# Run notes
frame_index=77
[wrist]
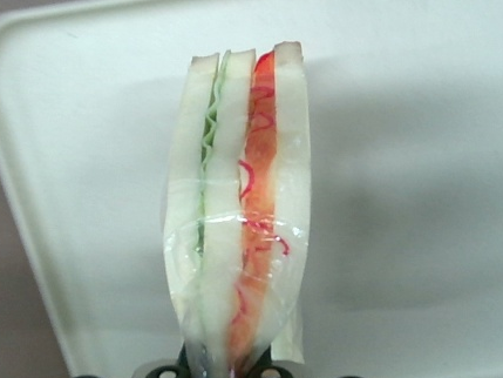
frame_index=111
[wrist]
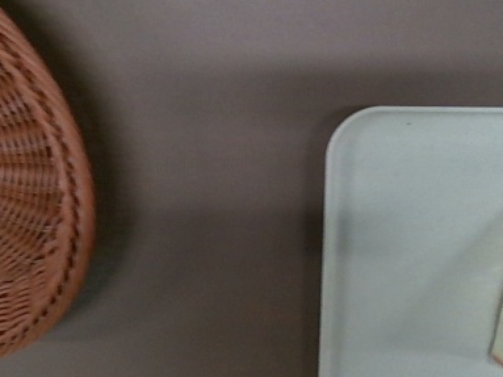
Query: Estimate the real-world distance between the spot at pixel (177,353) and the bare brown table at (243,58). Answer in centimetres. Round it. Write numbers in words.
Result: twenty-four centimetres
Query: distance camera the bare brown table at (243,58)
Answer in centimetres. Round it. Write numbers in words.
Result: thirty-three centimetres
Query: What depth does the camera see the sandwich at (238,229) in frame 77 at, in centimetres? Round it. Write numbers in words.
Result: fourteen centimetres
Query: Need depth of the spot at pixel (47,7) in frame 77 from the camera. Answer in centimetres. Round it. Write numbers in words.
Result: twenty-three centimetres
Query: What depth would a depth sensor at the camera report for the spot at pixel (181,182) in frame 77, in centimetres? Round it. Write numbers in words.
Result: fifteen centimetres
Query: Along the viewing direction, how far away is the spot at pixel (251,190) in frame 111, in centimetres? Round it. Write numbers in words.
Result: thirty-six centimetres
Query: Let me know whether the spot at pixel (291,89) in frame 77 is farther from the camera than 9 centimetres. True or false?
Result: true
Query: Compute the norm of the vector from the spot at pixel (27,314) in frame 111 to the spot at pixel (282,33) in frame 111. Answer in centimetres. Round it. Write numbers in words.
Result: twenty-six centimetres
